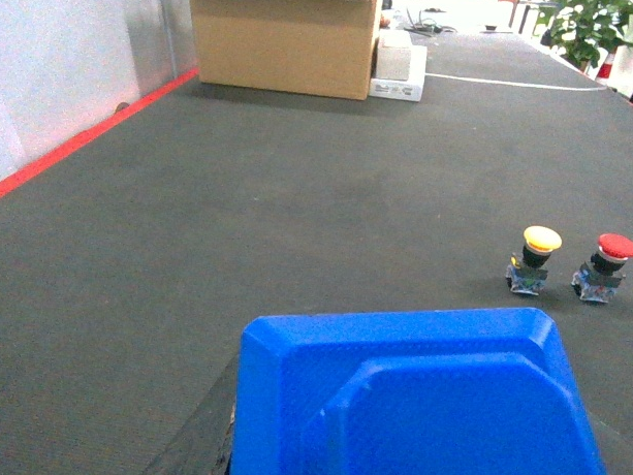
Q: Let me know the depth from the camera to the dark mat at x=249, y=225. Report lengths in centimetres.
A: 60.2
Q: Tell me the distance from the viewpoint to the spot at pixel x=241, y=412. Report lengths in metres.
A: 0.065
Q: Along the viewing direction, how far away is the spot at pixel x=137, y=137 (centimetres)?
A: 84.8
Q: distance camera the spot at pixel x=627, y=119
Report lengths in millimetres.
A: 1094
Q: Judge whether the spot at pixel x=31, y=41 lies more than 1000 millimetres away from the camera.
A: No
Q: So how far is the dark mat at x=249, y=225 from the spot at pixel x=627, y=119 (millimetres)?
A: 1094
